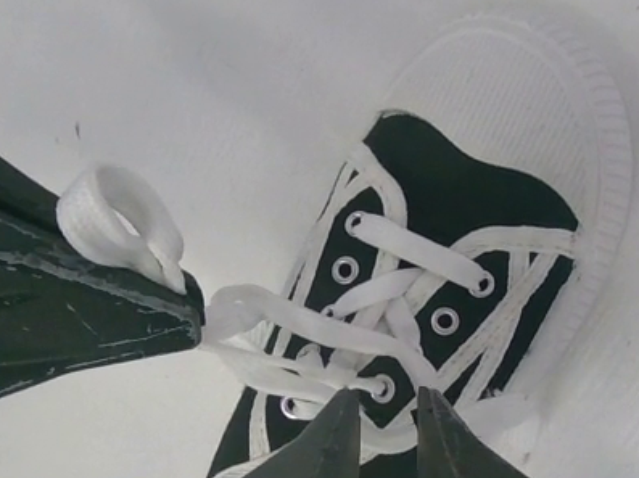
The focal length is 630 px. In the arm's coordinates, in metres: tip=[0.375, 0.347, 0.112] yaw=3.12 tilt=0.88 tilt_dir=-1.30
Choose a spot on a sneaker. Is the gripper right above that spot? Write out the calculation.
Sneaker: at (449, 269)
Where the gripper would land: (441, 379)
Gap right in the picture ≈ 0.002 m
Gap up in the picture ≈ 0.034 m
Picture right, in the arm's axes = (cos(yaw), sin(yaw)) = (cos(3.12), sin(3.12)) = (-1.000, 0.022)
Picture up, in the arm's axes = (-sin(yaw), cos(yaw)) = (-0.022, -1.000)
Move = gap right · picture right + gap up · picture up = 0.002 · (-1.000, 0.022) + 0.034 · (-0.022, -1.000) = (-0.003, -0.034) m
Goal = tip + move = (0.375, 0.347) + (-0.003, -0.034) = (0.372, 0.313) m
Length of the move = √((-0.003)² + (-0.034)²) = 0.034 m
Lined up (within 0.02 m)? 0.034 ≥ 0.02, so no
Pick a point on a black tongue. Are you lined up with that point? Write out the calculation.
Black tongue: at (457, 193)
Where the gripper would land: (441, 379)
Gap right in the picture ≈ 0.003 m
Gap up in the picture ≈ 0.058 m
Picture right, in the arm's axes = (cos(yaw), sin(yaw)) = (cos(3.12), sin(3.12)) = (-1.000, 0.022)
Picture up, in the arm's axes = (-sin(yaw), cos(yaw)) = (-0.022, -1.000)
Move = gap right · picture right + gap up · picture up = 0.003 · (-1.000, 0.022) + 0.058 · (-0.022, -1.000) = (-0.004, -0.058) m
Goal = tip + move = (0.375, 0.347) + (-0.004, -0.058) = (0.371, 0.289) m
Length of the move = √((-0.004)² + (-0.058)²) = 0.058 m
Lined up (within 0.02 m)? 0.058 ≥ 0.02, so no
